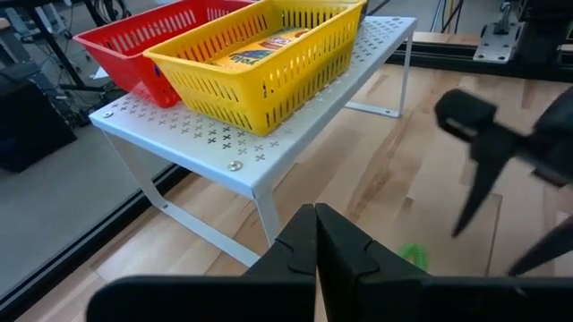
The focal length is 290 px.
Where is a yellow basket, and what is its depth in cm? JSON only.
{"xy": [249, 97], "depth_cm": 18.2}
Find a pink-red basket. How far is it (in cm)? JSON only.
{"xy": [116, 43], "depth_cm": 29.2}
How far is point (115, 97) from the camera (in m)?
2.663
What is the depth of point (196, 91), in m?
0.213
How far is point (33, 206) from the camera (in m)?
1.748
